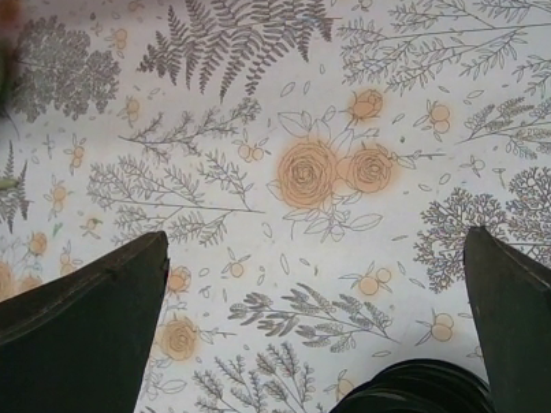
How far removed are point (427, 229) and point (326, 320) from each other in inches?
3.21

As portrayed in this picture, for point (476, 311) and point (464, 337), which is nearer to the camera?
point (476, 311)

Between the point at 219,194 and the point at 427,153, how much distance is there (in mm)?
141

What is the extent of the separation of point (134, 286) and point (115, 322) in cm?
1.3

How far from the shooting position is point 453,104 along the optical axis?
0.961ft

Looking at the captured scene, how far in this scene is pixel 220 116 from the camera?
1.203 feet

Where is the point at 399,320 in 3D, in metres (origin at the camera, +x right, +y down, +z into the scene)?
(0.070, 0.064, 0.300)

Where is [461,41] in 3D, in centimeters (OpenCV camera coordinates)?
(10.5, -9.3, 29.2)

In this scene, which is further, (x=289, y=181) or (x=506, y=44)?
(x=289, y=181)

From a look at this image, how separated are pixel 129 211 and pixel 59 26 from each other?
176 mm

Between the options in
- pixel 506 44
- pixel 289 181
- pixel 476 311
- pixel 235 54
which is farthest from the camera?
pixel 235 54

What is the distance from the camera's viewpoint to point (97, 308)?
0.107 meters

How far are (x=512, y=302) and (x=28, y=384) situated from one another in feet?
0.295

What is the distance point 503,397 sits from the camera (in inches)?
4.58

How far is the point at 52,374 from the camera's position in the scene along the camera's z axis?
91 millimetres

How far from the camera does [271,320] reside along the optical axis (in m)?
0.339

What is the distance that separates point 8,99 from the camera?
47.2 cm

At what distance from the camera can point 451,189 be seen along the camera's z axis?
0.290m

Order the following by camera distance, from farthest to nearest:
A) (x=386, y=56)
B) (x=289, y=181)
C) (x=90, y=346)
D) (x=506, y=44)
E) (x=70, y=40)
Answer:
(x=70, y=40) → (x=289, y=181) → (x=386, y=56) → (x=506, y=44) → (x=90, y=346)

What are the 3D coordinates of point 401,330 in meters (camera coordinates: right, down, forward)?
(0.070, 0.069, 0.299)

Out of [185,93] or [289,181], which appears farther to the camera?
[185,93]

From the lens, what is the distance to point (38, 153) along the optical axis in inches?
17.68

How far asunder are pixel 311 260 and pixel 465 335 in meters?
0.099
